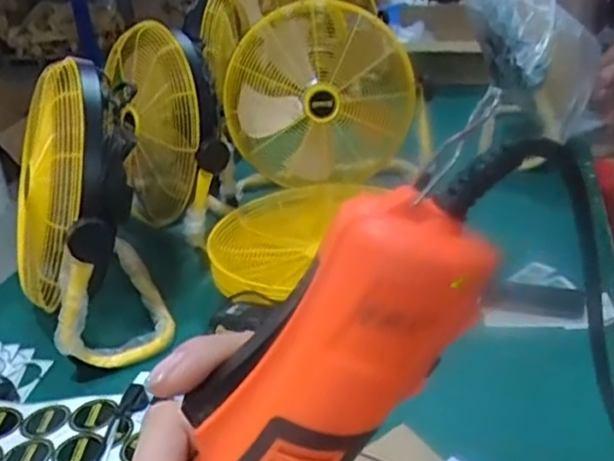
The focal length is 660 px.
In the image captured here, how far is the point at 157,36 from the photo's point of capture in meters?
1.286

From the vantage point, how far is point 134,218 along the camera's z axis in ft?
5.036

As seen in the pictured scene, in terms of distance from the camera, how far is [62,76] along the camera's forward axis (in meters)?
1.065

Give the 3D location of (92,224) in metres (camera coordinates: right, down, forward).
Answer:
(-0.321, -0.010, 0.988)

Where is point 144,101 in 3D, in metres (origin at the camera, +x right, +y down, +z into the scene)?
(-0.333, -0.264, 1.351)

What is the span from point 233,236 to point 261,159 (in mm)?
298

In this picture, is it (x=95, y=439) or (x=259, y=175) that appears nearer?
(x=95, y=439)

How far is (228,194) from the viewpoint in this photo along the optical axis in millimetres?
1590

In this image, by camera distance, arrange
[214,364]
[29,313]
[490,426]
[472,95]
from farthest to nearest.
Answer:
[472,95] > [29,313] > [490,426] > [214,364]

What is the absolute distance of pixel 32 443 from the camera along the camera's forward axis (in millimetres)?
880

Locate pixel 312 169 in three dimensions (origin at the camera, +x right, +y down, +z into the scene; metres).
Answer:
(0.013, -0.150, 1.612)

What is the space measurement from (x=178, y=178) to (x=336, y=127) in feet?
1.264

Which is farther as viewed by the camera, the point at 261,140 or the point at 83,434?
the point at 261,140

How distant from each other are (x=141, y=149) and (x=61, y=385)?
56.7 cm

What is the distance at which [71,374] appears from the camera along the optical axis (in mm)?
1072

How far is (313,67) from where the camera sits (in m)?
1.563

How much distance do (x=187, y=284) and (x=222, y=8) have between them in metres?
0.866

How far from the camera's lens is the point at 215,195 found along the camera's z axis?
1.588 meters

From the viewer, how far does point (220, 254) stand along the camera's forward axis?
4.254 ft

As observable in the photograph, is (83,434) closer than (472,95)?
Yes

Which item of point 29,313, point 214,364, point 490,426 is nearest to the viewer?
point 214,364

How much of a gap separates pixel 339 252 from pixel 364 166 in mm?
1456

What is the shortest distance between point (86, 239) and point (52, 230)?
0.061 meters
